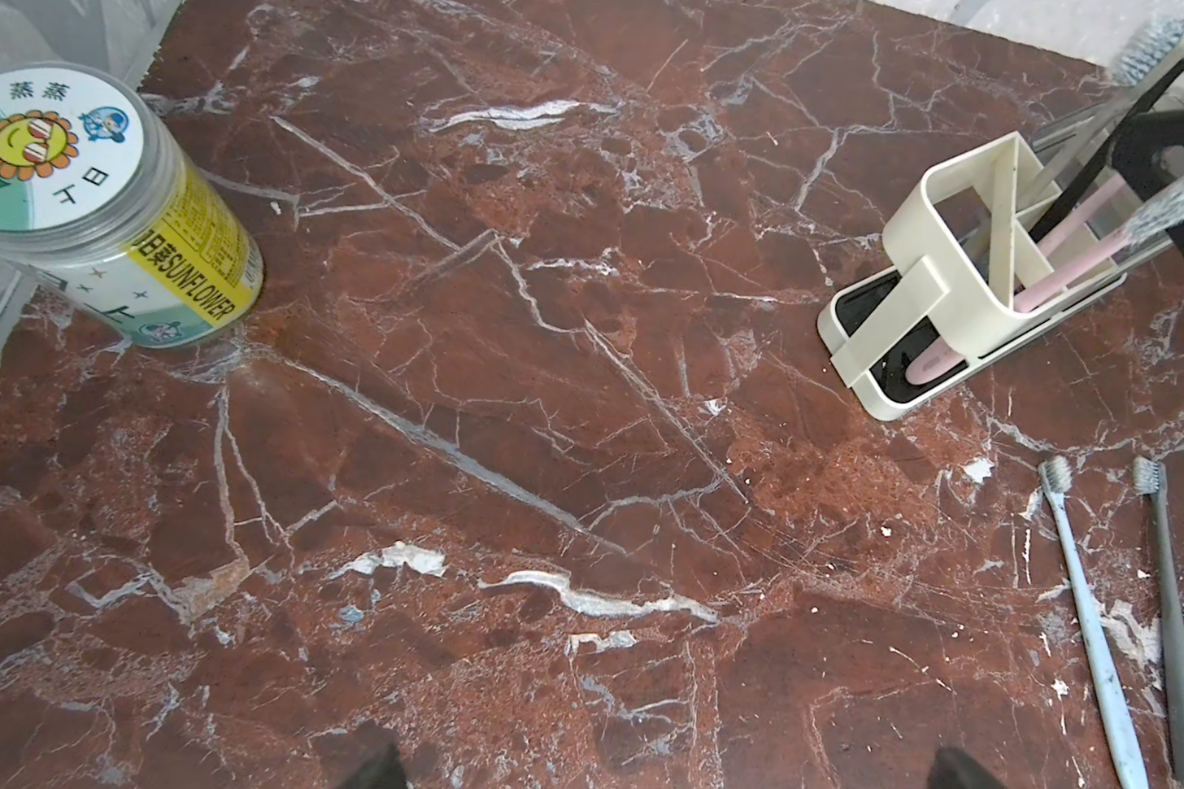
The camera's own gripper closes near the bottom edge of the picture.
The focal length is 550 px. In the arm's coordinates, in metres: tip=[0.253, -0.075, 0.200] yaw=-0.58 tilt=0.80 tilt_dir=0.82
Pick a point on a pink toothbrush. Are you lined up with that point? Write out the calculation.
Pink toothbrush: at (1181, 199)
Spot straight below the gripper: (599, 701)
Gap right in the picture: about 0.178 m
Gap up in the picture: about 0.155 m
Picture right, in the arm's axes = (cos(yaw), sin(yaw)) = (cos(-0.58), sin(-0.58)) = (0.836, -0.548)
Picture up, in the arm's axes = (-sin(yaw), cos(yaw)) = (0.548, 0.836)
Move = gap right * picture right + gap up * picture up = 0.178 * (0.836, -0.548) + 0.155 * (0.548, 0.836) = (0.234, 0.032) m
Goal = tip + move = (0.253, -0.075) + (0.234, 0.032) = (0.487, -0.043) m
Distance to move = sqrt(0.234^2 + 0.032^2) = 0.236 m
Lined up (within 0.02 m)? 0.236 >= 0.02, so no
